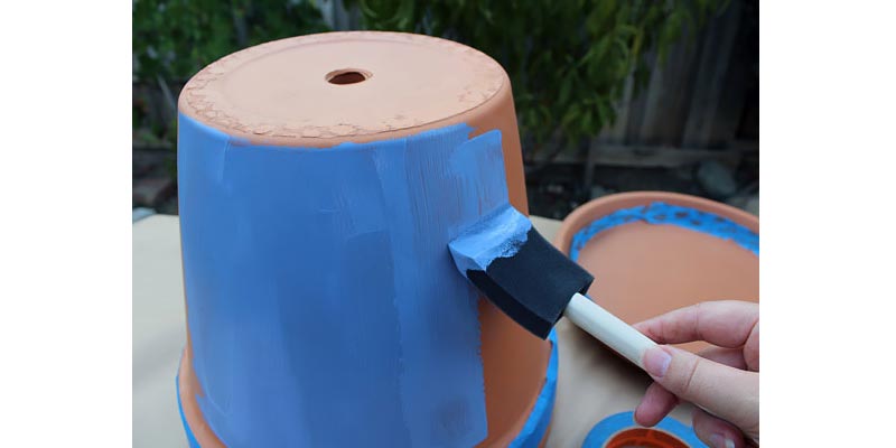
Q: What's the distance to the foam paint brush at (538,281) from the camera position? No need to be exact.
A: 44 cm
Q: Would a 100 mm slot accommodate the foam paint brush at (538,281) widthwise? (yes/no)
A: Yes
